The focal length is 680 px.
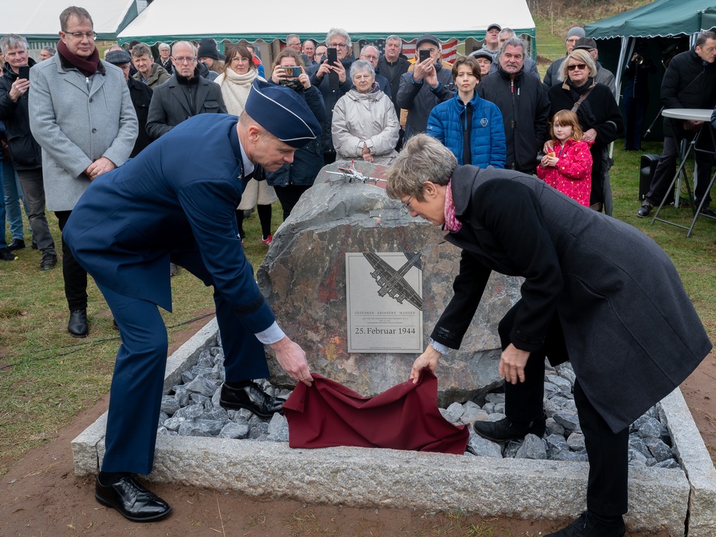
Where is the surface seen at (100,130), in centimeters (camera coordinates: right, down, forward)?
(-186, -100, 486)

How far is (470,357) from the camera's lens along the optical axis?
3946 millimetres

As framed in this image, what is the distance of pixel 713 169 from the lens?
1071 centimetres

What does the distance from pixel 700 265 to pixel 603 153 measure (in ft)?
5.09

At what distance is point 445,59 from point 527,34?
6.43 feet

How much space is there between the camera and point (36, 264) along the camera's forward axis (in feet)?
24.2

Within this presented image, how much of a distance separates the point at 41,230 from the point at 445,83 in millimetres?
4556

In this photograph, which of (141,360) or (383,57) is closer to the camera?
(141,360)

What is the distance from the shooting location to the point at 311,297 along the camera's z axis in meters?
4.02

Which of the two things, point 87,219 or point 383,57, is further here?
point 383,57

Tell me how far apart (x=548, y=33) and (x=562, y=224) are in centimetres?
2799

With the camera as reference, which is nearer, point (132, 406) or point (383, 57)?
point (132, 406)

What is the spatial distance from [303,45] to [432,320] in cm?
963

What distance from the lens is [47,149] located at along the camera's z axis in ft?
15.6

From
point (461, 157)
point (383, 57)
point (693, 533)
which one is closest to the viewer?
point (693, 533)

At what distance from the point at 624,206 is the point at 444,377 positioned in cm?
674

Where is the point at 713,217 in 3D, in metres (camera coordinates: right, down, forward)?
(4.36, -0.63, 8.34)

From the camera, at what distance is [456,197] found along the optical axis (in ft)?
8.23

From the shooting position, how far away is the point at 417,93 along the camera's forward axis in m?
6.67

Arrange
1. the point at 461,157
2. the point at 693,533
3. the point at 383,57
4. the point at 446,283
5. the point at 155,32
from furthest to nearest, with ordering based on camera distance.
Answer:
the point at 155,32 > the point at 383,57 > the point at 461,157 > the point at 446,283 > the point at 693,533

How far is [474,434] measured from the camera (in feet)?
11.6

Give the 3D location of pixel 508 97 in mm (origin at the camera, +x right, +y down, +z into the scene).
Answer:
(1396, -1582, 6282)

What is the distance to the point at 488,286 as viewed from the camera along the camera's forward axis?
4.01 metres
